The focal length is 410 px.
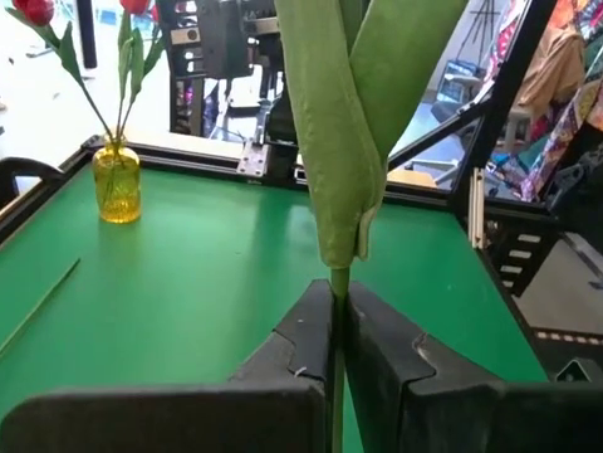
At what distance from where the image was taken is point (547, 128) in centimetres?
270.7

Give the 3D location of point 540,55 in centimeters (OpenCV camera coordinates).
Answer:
(144.0, -102.4, 243.8)

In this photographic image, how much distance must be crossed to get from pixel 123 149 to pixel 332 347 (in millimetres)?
610

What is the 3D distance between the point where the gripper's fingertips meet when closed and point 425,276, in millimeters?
565

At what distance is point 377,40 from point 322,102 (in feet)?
0.051

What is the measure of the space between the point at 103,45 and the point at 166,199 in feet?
13.775

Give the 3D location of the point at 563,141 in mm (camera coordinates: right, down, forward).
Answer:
(1685, -545, 2604)

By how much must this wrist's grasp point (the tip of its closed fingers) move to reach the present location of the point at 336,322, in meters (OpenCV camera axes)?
(-0.003, 0.000, -0.024)

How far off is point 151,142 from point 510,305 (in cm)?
74.1

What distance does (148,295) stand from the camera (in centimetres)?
51.0

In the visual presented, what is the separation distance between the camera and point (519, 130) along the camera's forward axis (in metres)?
2.598

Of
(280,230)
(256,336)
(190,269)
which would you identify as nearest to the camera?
(256,336)

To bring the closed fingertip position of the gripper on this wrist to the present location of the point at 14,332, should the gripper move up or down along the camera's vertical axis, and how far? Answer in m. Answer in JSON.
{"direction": "down", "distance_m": 0.093}

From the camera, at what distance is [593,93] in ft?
8.057

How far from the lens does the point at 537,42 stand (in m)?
0.651

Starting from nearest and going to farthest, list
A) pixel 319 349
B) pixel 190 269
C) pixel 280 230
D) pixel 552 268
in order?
pixel 319 349 < pixel 190 269 < pixel 280 230 < pixel 552 268

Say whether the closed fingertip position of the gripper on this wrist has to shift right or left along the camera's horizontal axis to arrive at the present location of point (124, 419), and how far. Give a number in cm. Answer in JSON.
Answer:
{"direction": "left", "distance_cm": 2.6}

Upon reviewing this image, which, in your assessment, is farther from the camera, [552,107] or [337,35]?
[552,107]

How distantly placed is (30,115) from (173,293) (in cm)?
303.2

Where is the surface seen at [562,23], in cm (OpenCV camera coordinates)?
(166.8, -129.8, 259.2)

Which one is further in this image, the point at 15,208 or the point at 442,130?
the point at 442,130

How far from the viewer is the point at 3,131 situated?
2.575 m

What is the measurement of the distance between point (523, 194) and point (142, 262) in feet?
9.651

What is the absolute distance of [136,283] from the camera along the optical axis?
52.3cm

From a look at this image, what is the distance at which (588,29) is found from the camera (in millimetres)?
2490

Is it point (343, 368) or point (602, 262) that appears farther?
point (602, 262)

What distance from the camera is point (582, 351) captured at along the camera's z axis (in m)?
1.802
